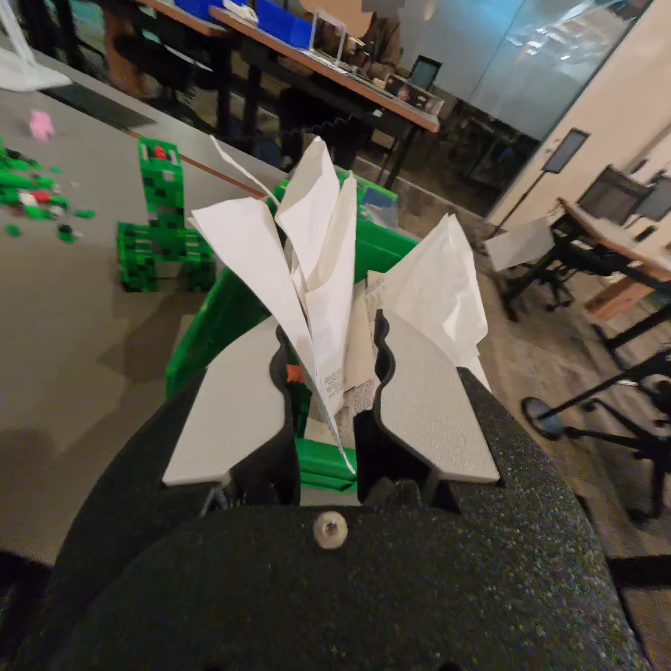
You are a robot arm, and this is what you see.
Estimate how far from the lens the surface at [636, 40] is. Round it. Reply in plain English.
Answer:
Seen from the camera, the surface at [636, 40] lies at a depth of 249 centimetres.
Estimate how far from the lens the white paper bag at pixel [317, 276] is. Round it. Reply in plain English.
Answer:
Seen from the camera, the white paper bag at pixel [317, 276] lies at a depth of 15 centimetres.
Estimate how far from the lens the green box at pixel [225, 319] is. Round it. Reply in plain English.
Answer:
Seen from the camera, the green box at pixel [225, 319] lies at a depth of 23 centimetres.
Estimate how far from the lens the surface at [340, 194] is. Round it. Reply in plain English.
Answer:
Seen from the camera, the surface at [340, 194] lies at a depth of 19 centimetres.
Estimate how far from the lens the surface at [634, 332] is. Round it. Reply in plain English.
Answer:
Seen from the camera, the surface at [634, 332] lies at a depth of 230 centimetres.
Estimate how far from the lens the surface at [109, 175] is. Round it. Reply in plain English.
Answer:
Seen from the camera, the surface at [109, 175] lies at a depth of 45 centimetres.
